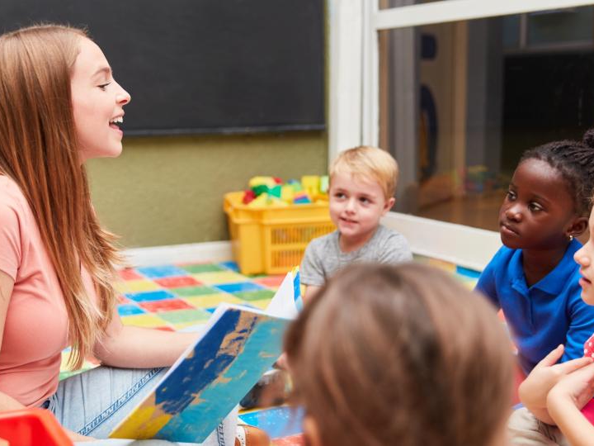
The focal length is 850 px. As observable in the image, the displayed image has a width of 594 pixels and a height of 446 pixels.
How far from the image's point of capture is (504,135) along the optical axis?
11.2ft

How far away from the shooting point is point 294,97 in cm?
386

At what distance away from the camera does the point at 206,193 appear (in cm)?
383

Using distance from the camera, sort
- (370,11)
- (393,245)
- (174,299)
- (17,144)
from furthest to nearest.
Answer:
(370,11), (174,299), (393,245), (17,144)

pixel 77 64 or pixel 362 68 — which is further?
pixel 362 68

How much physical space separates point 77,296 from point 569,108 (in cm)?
225

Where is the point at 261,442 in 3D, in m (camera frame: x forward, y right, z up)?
(1.59, -0.07, -0.41)

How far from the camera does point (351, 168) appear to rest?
2551mm

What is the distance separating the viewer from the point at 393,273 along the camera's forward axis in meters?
0.73

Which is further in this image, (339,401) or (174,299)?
(174,299)

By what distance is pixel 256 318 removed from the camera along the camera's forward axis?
1.05 m

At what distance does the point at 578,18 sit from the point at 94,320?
217cm

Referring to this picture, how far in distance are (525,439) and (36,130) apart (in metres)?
1.04

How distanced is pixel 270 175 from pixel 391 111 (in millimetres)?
619

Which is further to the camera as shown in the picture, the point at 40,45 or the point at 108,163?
the point at 108,163

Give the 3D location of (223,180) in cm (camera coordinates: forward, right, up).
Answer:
(384, -33, 19)

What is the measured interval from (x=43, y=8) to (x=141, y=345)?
221 cm

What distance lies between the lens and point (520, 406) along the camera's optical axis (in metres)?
1.78

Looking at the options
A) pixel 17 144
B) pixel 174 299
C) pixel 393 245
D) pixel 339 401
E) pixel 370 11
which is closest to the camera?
pixel 339 401

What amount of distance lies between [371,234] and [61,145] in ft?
4.41

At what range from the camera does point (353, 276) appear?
739 millimetres

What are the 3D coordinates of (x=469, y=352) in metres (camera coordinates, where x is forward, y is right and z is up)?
(0.70, 0.14, -0.10)

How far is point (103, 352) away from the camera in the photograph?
5.19ft
